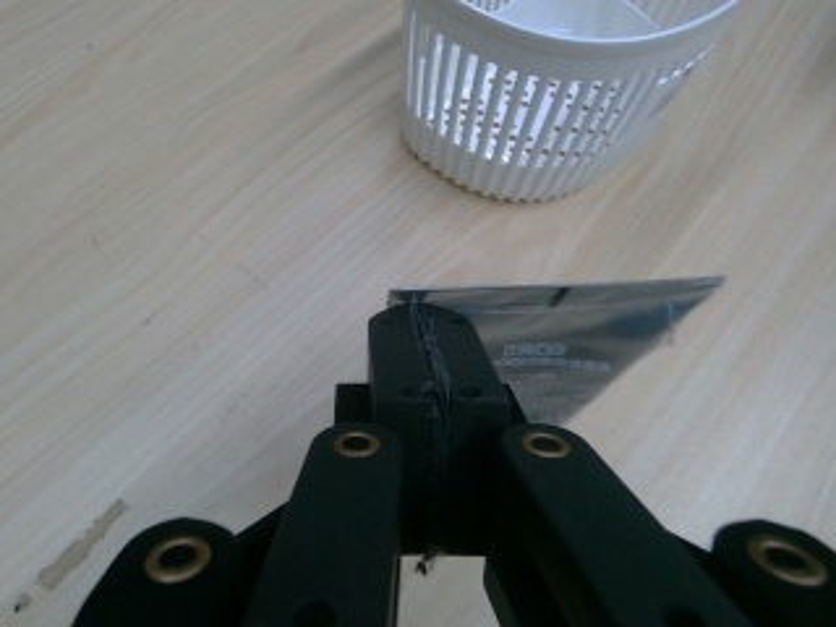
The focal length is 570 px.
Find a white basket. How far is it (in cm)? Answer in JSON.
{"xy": [544, 79], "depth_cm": 21.0}
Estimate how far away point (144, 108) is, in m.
0.312
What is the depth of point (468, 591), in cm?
20.9
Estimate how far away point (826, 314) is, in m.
0.263
